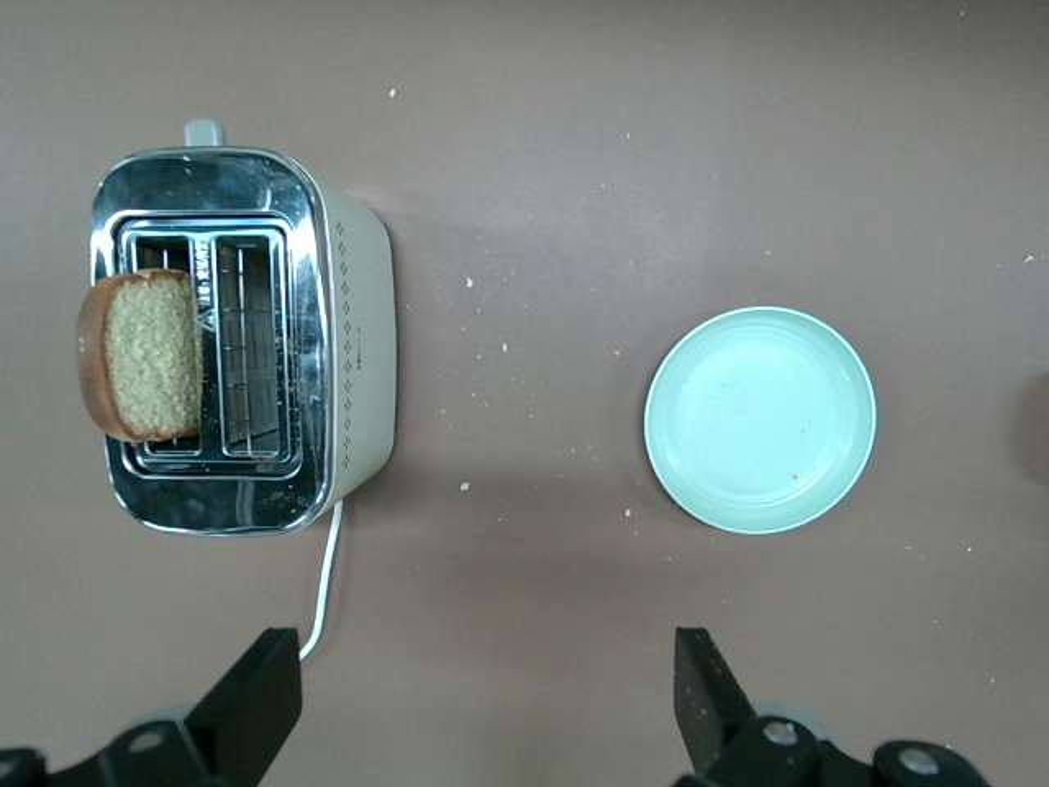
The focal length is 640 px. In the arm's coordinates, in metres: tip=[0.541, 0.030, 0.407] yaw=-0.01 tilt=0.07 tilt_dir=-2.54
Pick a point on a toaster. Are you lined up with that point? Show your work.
Toaster: pixel (286, 261)
Going straight down, the gripper lands at: (546, 409)
Gap right in the image ≈ -0.150 m
Gap up in the image ≈ 0.121 m
Image right, in the arm's axes = (cos(yaw), sin(yaw)) = (cos(-0.01), sin(-0.01)) = (1.000, -0.010)
Image up, in the arm's axes = (-sin(yaw), cos(yaw)) = (0.010, 1.000)
Move = gap right · image right + gap up · image up = -0.150 · (1.000, -0.010) + 0.121 · (0.010, 1.000) = (-0.149, 0.122) m
Goal = tip + move = (0.541, 0.030) + (-0.149, 0.122) = (0.392, 0.152) m
Length of the move = √((-0.149)² + 0.122²) = 0.193 m
Lined up (within 0.02 m)? 0.193 ≥ 0.02, so no
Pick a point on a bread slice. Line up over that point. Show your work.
Bread slice: pixel (136, 327)
Going straight down, the gripper lands at: (546, 409)
Gap right in the image ≈ -0.233 m
Gap up in the image ≈ 0.083 m
Image right, in the arm's axes = (cos(yaw), sin(yaw)) = (cos(-0.01), sin(-0.01)) = (1.000, -0.010)
Image up, in the arm's axes = (-sin(yaw), cos(yaw)) = (0.010, 1.000)
Move = gap right · image right + gap up · image up = -0.233 · (1.000, -0.010) + 0.083 · (0.010, 1.000) = (-0.232, 0.085) m
Goal = tip + move = (0.541, 0.030) + (-0.232, 0.085) = (0.309, 0.115) m
Length of the move = √((-0.232)² + 0.085²) = 0.247 m
Lined up before the move (within 0.02 m)? 0.247 ≥ 0.02, so no
